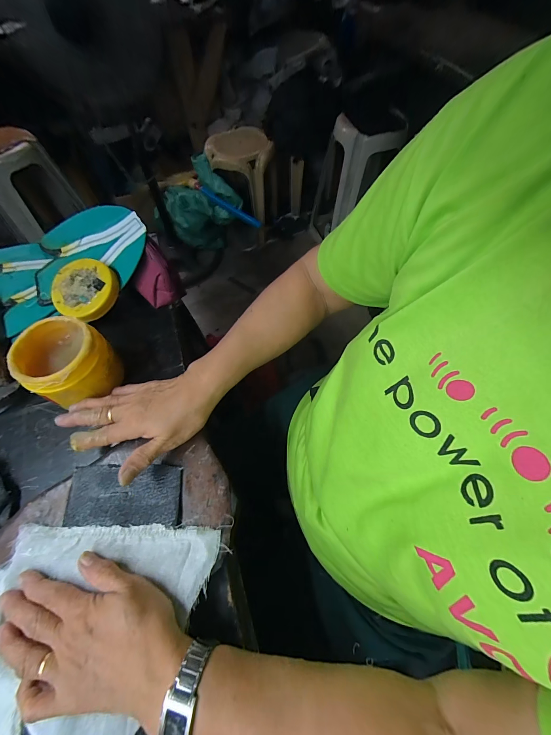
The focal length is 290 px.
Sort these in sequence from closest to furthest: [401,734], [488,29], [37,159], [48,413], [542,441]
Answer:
1. [542,441]
2. [401,734]
3. [48,413]
4. [488,29]
5. [37,159]

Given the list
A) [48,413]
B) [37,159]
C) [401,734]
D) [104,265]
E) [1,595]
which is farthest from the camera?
[37,159]

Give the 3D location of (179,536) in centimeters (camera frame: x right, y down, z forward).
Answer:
(-9.5, 16.9, 28.8)

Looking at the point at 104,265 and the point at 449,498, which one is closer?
the point at 449,498

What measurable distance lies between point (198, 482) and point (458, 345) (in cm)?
28.0

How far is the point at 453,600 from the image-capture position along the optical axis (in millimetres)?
184

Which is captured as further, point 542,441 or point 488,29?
point 488,29

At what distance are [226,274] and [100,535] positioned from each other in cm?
141.1

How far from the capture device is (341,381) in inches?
10.85

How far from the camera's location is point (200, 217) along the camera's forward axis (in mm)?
1393

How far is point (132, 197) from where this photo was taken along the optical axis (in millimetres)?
1418

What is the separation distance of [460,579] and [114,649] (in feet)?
0.85

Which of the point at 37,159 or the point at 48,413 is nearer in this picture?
the point at 48,413

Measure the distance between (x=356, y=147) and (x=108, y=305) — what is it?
110.3cm

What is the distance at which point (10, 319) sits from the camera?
1.412 feet

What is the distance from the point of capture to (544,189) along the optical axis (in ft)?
0.45

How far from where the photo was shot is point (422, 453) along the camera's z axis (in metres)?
0.20

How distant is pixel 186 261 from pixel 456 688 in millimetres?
1706

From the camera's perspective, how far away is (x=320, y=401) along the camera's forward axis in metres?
0.33

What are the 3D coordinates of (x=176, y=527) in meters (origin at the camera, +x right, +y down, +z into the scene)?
(-0.099, 0.160, 0.289)

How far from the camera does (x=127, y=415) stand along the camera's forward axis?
31.2 centimetres

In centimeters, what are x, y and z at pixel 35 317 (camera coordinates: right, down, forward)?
(-36.3, -7.5, 43.6)

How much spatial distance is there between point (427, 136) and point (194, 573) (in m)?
0.39
